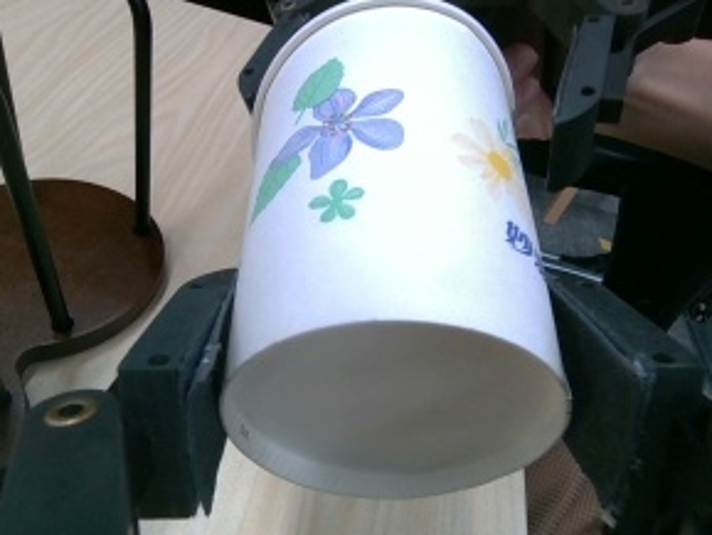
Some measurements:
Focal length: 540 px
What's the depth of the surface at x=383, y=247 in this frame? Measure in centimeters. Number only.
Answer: 6.6
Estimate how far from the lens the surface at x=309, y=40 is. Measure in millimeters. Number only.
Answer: 103
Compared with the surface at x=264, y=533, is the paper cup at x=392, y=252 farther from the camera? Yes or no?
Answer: no
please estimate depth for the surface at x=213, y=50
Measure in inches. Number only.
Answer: 17.1
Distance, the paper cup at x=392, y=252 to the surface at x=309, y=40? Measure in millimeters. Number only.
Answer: 58
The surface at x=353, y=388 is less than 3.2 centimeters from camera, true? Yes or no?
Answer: no
